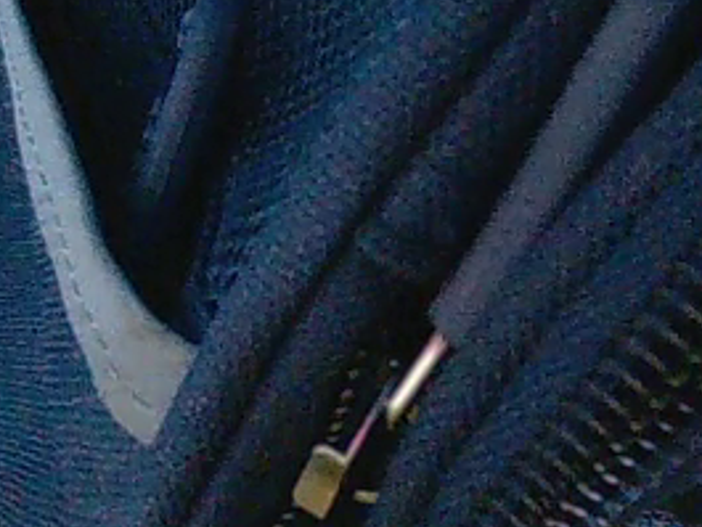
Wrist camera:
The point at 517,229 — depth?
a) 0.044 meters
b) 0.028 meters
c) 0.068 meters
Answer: c) 0.068 meters
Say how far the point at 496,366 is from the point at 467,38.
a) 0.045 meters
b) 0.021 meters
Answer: b) 0.021 meters
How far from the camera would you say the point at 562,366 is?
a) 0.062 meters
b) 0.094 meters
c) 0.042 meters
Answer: a) 0.062 meters
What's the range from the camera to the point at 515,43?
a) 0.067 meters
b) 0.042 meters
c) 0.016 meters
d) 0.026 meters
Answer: a) 0.067 meters
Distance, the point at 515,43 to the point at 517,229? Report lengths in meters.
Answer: 0.012 meters
